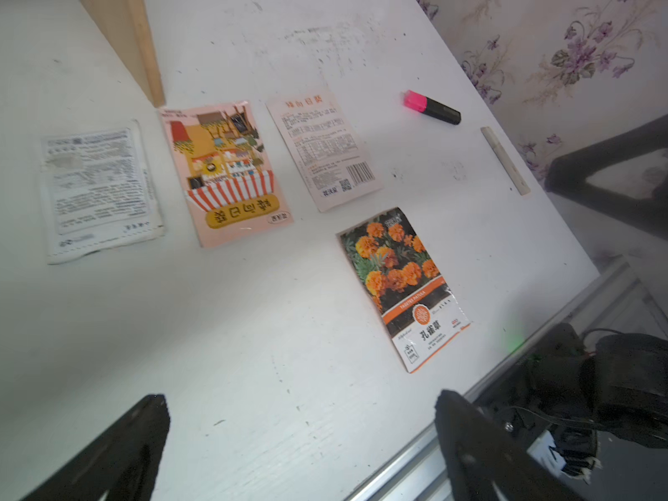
(1) Tell which is farther away: point (425, 350) or the pink marker at (431, 108). Reply in plain English.
Solution: That's the pink marker at (431, 108).
(2) Do you think point (296, 485) or the marigold seed bag at (401, 286) is closer to the camera? Reply in plain English.
Solution: That would be point (296, 485).
(3) I'd like the distance from the camera to point (447, 94). In meters, please. Reply in plain English.
Solution: The depth is 0.534m.
